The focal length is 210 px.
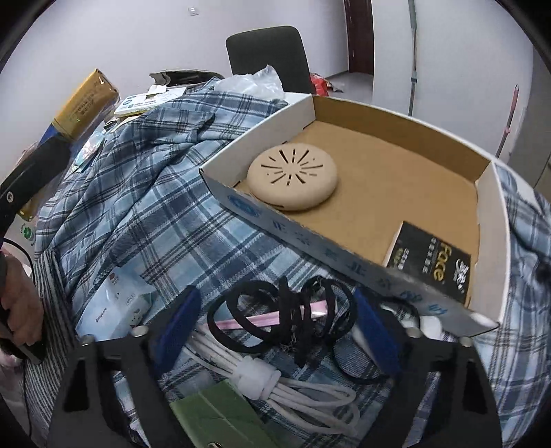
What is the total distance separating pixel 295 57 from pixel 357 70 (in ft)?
10.747

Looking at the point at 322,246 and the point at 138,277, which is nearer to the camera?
the point at 322,246

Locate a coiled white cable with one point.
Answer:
(275,383)

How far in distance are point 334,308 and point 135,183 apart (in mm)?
258

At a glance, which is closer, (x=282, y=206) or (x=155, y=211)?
(x=282, y=206)

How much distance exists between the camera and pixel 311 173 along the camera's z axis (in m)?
0.172

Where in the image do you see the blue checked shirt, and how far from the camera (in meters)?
(137, 179), 0.223 meters

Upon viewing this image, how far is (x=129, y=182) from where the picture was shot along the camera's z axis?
0.730 ft

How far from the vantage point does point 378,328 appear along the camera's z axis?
2.99 inches

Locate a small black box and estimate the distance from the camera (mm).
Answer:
(430,258), 106 mm

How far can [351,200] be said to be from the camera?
0.170m

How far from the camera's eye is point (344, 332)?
0.358ft

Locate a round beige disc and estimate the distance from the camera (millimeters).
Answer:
[293,181], 170 millimeters

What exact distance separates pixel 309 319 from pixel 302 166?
0.425 feet

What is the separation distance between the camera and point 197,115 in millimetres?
259

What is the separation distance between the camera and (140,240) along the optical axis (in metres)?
0.179

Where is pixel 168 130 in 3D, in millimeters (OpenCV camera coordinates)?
(-161, -153, 268)

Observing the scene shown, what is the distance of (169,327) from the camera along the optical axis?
7.2 cm

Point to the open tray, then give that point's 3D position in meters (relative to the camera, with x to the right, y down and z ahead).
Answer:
(344, 251), at (0.037, 0.011, 0.107)

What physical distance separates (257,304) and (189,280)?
0.059 m

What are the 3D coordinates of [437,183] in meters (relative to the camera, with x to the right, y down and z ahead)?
(0.169, -0.049, 0.167)

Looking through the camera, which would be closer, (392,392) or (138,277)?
(392,392)
